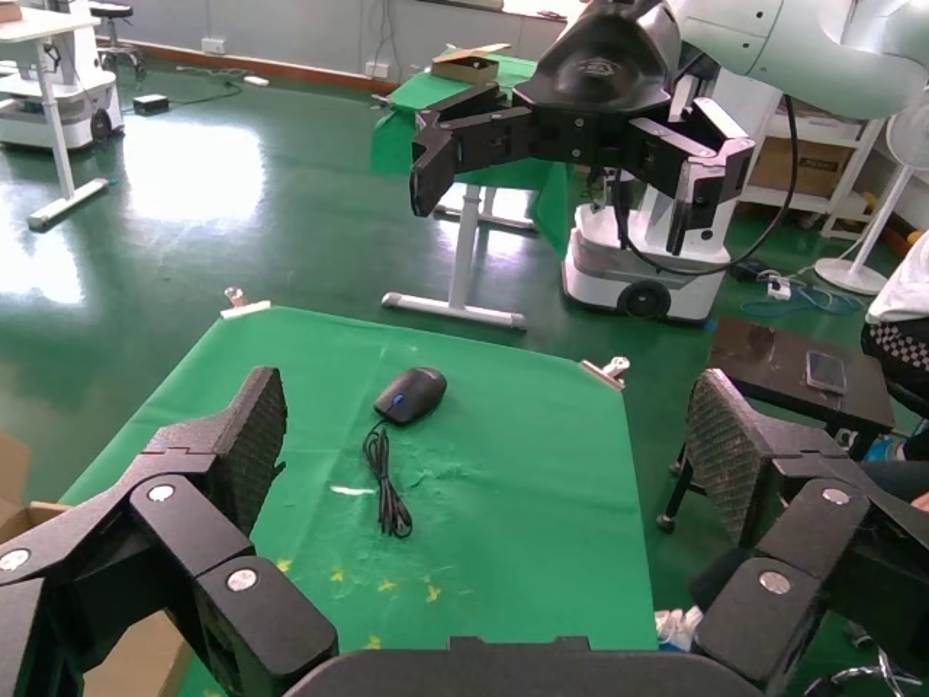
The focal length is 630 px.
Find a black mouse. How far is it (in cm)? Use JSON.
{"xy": [410, 398], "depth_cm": 82.2}
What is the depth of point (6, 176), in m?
3.06
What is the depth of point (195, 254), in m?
2.57
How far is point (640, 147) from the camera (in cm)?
34.0
